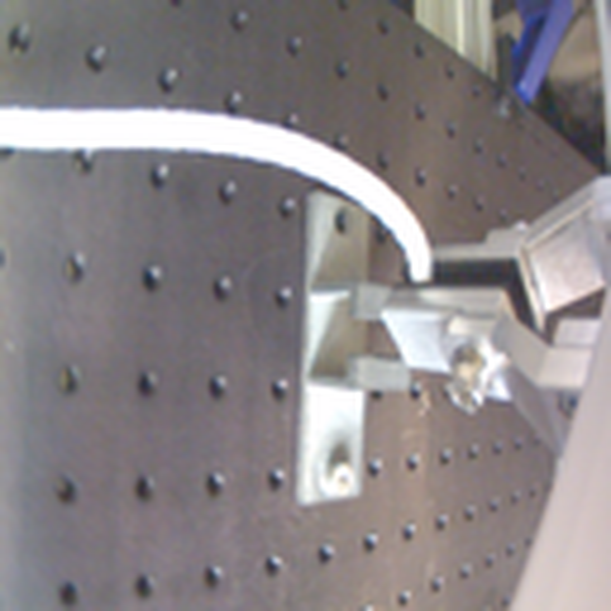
Q: How far back from the lens is the spot at (107, 159)? Answer in a sentence.
A: The range from the camera to the spot at (107, 159) is 5.6 inches.
Q: Quick one: the spot at (121, 288) or the spot at (350, 145), which is farther out from the camera? Answer in a sentence.
A: Comparing how far the spot at (350, 145) and the spot at (121, 288) are from the camera, the farther is the spot at (350, 145).
Q: checking depth order, the spot at (183, 393) or the spot at (479, 226) nearer the camera? Answer in a sentence.
A: In this photo, of the spot at (183, 393) and the spot at (479, 226), the one closer to the camera is the spot at (183, 393).
Q: how far the spot at (479, 226) from the spot at (293, 322)
Answer in a sentence.
A: distance from the spot at (479, 226) to the spot at (293, 322) is roughly 5.1 inches
Q: In terms of distance from the camera, does the spot at (293, 322) exceed the spot at (589, 54)? (Y/N)
A: N
